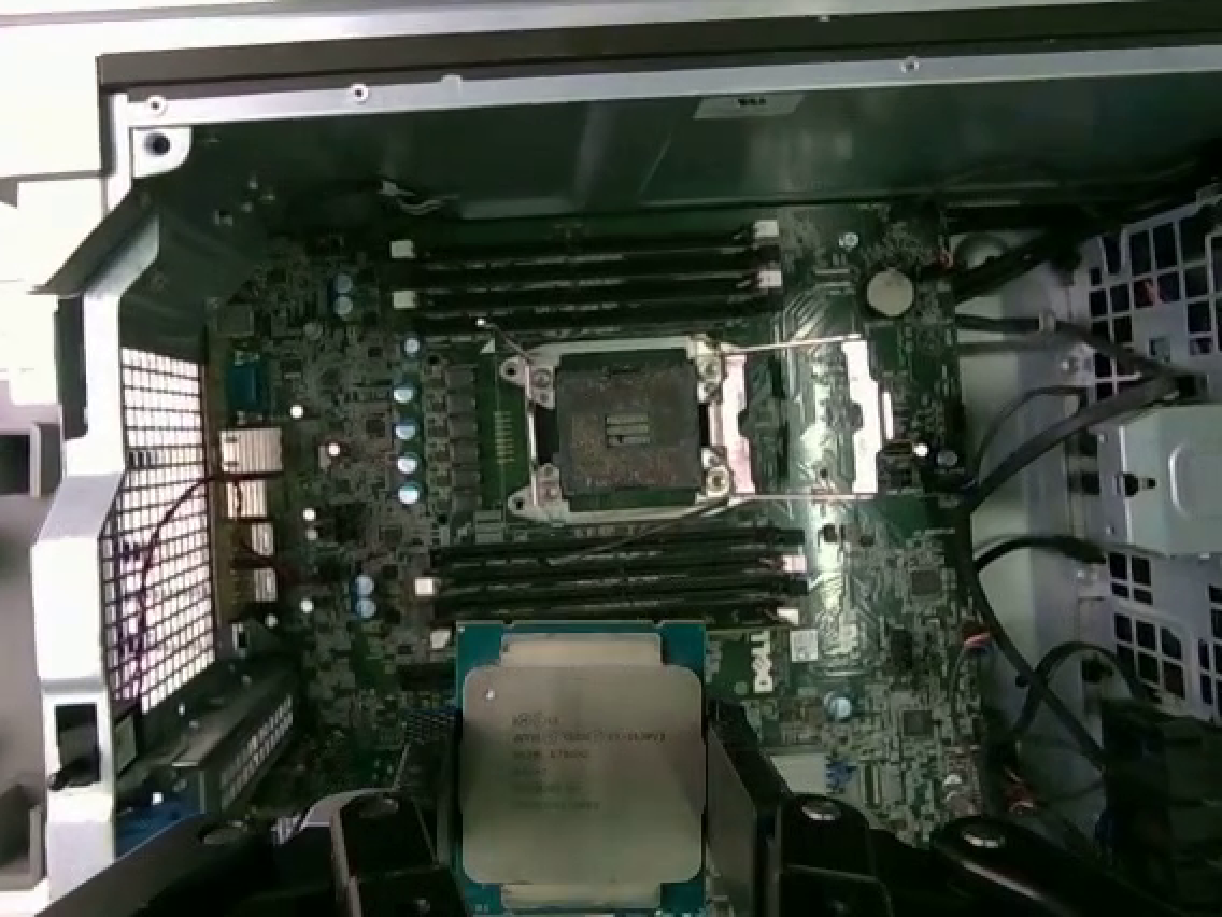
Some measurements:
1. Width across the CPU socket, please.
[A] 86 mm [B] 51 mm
[A] 86 mm
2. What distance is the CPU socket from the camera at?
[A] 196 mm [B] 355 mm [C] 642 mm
[B] 355 mm
